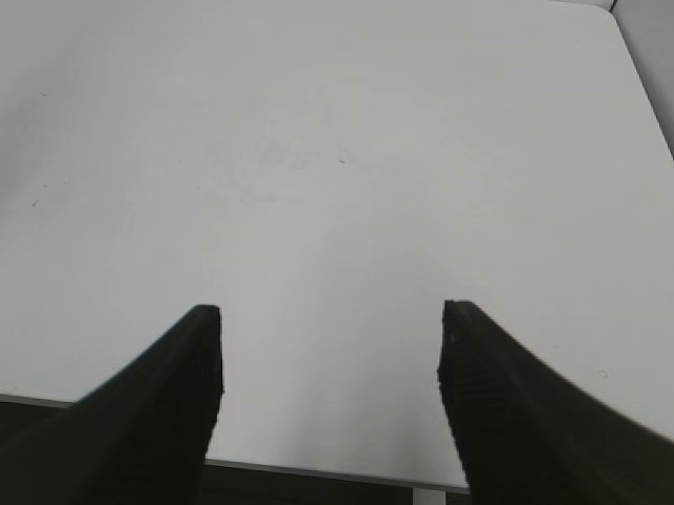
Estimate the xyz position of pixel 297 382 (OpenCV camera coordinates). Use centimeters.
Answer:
(-2.9, 10.2, 35.3)

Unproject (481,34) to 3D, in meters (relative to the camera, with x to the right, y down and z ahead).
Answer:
(0.170, -0.238, 0.622)

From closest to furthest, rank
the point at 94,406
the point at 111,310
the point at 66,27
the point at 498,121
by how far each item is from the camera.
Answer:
1. the point at 94,406
2. the point at 111,310
3. the point at 498,121
4. the point at 66,27

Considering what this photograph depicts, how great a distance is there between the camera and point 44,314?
1.240 feet

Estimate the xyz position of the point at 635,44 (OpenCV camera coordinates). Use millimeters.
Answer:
(353, -225, 622)

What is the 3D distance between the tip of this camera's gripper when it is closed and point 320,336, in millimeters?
258

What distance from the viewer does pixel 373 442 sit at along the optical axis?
332 millimetres

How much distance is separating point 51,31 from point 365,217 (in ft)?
1.45

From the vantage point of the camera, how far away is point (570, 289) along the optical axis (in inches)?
15.98

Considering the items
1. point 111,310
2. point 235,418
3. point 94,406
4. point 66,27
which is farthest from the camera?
point 66,27

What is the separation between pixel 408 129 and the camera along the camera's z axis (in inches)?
20.27

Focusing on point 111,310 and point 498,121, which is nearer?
point 111,310

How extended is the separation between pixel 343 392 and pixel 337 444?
0.03m

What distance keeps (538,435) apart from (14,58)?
0.66 metres

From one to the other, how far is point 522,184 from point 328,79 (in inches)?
9.22

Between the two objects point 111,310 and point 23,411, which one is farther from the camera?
point 111,310

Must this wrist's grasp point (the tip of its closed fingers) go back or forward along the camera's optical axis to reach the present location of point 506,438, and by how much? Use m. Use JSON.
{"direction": "back", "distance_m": 0.037}

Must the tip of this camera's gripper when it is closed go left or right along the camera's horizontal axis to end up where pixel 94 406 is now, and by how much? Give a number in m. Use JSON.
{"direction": "left", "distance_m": 0.036}

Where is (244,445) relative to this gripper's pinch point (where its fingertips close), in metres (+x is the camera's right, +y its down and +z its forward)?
(-0.058, 0.109, 0.206)

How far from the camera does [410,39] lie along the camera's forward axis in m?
0.61

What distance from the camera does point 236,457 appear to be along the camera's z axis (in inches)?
12.73

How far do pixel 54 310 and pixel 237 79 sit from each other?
0.30 meters

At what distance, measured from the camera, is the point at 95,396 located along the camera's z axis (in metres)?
0.08

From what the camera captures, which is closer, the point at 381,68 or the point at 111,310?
the point at 111,310

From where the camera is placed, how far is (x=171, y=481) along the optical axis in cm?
8.7

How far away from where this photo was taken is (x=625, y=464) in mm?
62

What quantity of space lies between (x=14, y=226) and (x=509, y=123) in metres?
0.46
